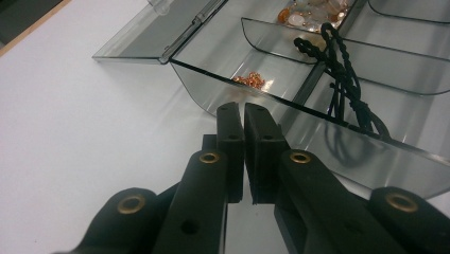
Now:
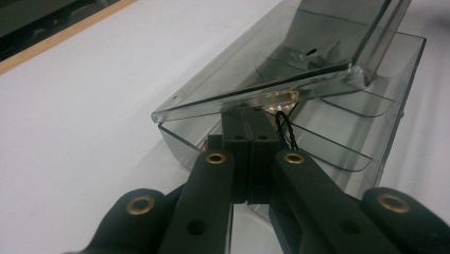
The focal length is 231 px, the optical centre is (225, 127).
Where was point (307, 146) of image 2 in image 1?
[366, 68]
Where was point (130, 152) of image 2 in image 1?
[144, 107]
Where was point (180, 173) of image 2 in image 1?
[204, 121]
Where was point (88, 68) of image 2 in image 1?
[92, 26]
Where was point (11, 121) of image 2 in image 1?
[22, 91]
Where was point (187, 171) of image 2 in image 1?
[212, 118]
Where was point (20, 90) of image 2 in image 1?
[28, 60]
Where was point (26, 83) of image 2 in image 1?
[33, 52]
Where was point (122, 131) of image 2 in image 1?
[134, 86]
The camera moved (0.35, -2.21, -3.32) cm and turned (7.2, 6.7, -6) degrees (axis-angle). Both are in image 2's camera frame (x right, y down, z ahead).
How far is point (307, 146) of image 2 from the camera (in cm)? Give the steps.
In image 1: (366, 68)
Lens distortion: small
Corrected for the turn = (366, 68) rotated by (-7.2, -6.7, 6) degrees = (332, 113)
Parallax in y = 113 - 146 = -33 px
Pixels from centre = 113 - 127 = -14 px
Depth = (focal length * move down - pixels from centre * move ahead) / parallax = (231 * (-2.21) - (-14) * (-3.32)) / (-33) = (-510.51 - 46.48) / (-33) = -556.99 / (-33) = 16.9 cm
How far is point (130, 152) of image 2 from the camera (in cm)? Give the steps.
In image 1: (144, 107)
Lens distortion: small
Corrected for the turn = (144, 107) rotated by (-7.2, -6.7, 6) degrees = (114, 126)
Parallax in y = 126 - 152 = -26 px
Pixels from centre = 126 - 127 = -1 px
Depth = (focal length * move down - pixels from centre * move ahead) / parallax = (231 * (-2.21) - (-1) * (-3.32)) / (-26) = (-510.51 - 3.32) / (-26) = -513.83 / (-26) = 19.8 cm
